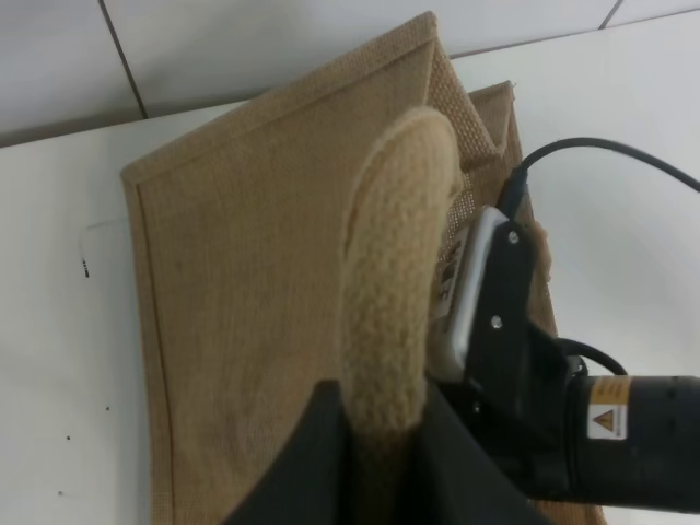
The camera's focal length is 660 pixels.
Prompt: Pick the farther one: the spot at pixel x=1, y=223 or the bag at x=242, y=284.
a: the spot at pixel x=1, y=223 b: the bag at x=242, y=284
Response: a

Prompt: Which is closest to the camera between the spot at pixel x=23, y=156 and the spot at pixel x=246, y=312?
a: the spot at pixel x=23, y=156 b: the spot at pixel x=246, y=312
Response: b

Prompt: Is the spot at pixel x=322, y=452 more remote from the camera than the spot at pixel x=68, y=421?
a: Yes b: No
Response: b

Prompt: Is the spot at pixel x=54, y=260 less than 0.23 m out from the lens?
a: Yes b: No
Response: b

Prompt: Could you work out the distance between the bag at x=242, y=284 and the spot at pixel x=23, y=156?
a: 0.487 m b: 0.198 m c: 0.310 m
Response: b

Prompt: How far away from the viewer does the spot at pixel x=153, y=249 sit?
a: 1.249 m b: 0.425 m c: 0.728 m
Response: b

